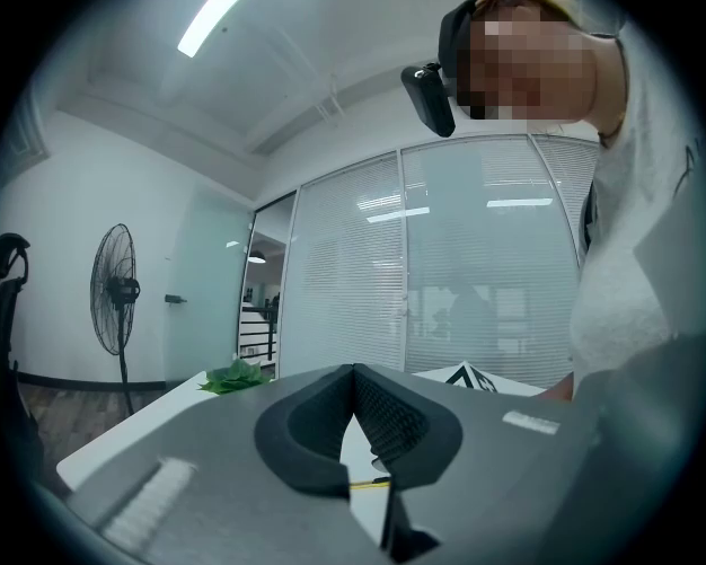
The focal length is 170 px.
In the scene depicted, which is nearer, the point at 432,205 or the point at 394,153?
the point at 432,205

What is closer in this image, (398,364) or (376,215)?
(398,364)

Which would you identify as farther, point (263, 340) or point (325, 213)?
point (263, 340)

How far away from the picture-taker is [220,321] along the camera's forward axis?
1754mm

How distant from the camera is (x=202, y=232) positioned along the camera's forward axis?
1555 millimetres

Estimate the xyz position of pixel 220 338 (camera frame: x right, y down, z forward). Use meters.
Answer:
(-1.621, 0.692, 1.735)

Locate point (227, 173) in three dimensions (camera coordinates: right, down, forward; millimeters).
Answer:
(-1747, -1512, 1807)

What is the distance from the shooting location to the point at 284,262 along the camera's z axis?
1576mm

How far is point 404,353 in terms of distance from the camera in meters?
0.947

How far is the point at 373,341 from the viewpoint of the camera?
1053 mm

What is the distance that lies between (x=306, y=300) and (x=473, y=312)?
1.188 meters

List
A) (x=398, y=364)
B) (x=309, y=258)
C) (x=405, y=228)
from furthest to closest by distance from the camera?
(x=309, y=258) → (x=405, y=228) → (x=398, y=364)

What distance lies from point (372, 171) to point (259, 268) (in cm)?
180.7

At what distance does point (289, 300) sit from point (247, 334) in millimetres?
1303

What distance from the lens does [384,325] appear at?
1041 mm

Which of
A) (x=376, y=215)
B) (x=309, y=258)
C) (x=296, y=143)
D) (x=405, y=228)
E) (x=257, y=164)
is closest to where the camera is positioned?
(x=405, y=228)

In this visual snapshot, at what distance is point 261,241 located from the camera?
2.134 m

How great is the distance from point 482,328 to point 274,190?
2569 mm

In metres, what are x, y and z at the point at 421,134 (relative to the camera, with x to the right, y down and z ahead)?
(0.581, -1.273, 1.127)

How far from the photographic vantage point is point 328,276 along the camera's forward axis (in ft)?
4.280

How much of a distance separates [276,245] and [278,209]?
1.551 ft

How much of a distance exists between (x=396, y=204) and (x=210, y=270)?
6.857 ft

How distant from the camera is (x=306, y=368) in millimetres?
1267
